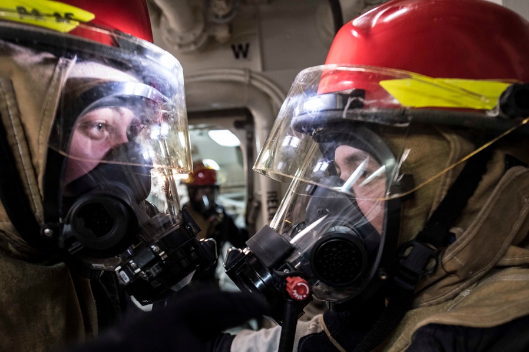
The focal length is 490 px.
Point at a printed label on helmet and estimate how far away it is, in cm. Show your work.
Location: (445, 92)
Edges: (380, 85), (499, 94)
Size in the image = √((499 - 380)² + (94 - 85)²) = 119 px
Actual size ≈ 11.1 cm
Distance = focal length · actual size / size in the image = 490 · 11.1 / 119 = 45.7 cm
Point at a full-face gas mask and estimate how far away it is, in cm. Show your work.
Location: (105, 150)
Edges: (43, 19), (175, 289)
Size in the image = √((175 - 43)² + (289 - 19)²) = 301 px
Actual size ≈ 28.9 cm
Distance = focal length · actual size / size in the image = 490 · 28.9 / 301 = 47.0 cm
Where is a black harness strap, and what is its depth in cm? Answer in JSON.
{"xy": [419, 261], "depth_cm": 45.8}
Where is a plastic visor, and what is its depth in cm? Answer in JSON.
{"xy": [95, 99], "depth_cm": 44.8}
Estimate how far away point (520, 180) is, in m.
0.453
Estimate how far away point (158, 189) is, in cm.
53.3
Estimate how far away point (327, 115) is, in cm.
49.3
